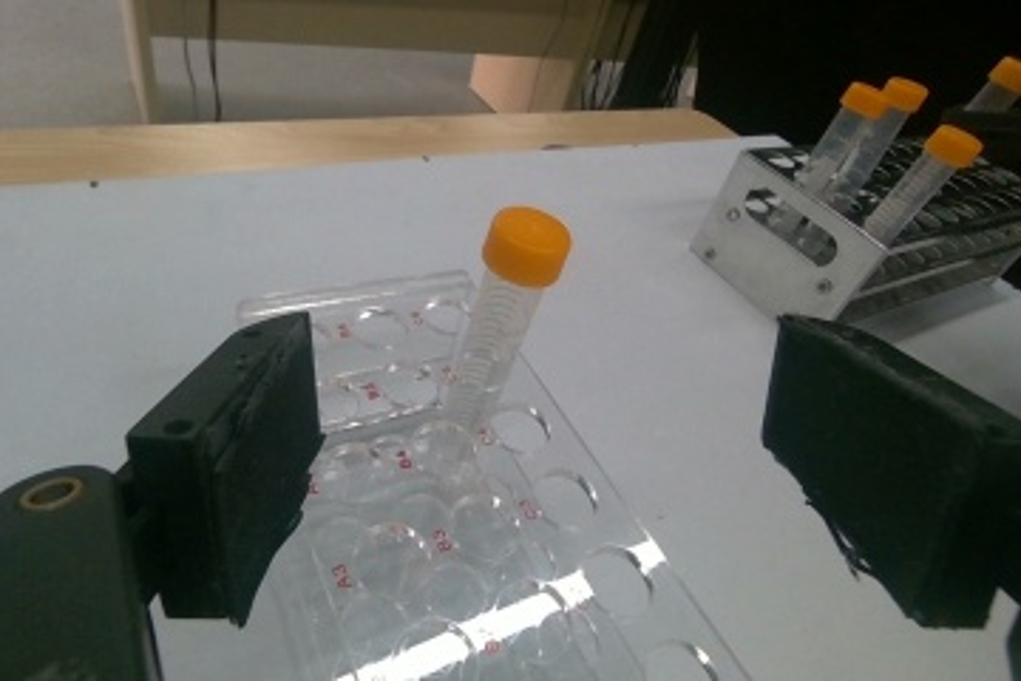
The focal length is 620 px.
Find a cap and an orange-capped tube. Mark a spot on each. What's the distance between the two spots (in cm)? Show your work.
Cap: pixel (1011, 75), depth ≈ 31.8 cm
Orange-capped tube: pixel (526, 248), depth ≈ 14.9 cm
Offset in the image plane ≈ 28.9 cm
Depth offset = 31.8 - 14.9 = 16.9 cm
Straight-line distance = √(offset in the image plane² + depth offset²) = √(28.9² + 16.9²) = 33.5 cm
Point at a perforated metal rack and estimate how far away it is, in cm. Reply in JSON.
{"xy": [849, 279], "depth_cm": 32.7}
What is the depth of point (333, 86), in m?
2.103
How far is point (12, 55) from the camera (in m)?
1.788
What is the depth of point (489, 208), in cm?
39.4
